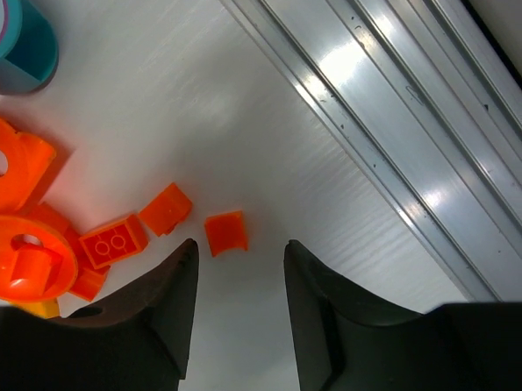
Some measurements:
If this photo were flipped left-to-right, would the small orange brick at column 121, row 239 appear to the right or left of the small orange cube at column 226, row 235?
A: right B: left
A
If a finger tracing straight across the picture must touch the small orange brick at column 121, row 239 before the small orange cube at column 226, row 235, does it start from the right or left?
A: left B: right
A
